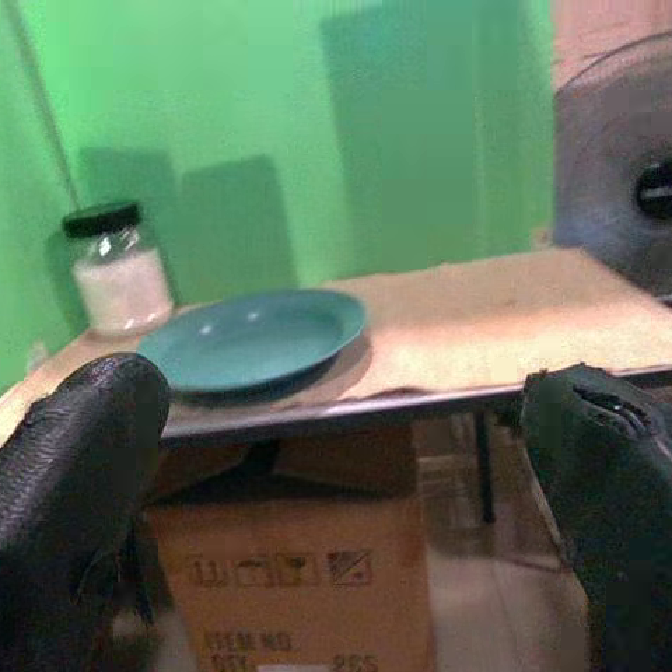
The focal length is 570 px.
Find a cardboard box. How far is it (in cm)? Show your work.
Pixel: (290, 539)
Edge pixels: (165, 574), (424, 548)
Size in the image = √((424 - 165)² + (574 - 548)²) = 260 px
Actual size ≈ 31.9 cm
Distance = focal length × actual size / size in the image = 570 × 31.9 / 260 = 69.9 cm
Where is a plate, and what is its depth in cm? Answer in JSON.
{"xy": [259, 339], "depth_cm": 57.7}
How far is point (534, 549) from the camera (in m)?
1.06
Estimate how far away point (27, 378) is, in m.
0.62
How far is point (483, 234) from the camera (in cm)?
69.2
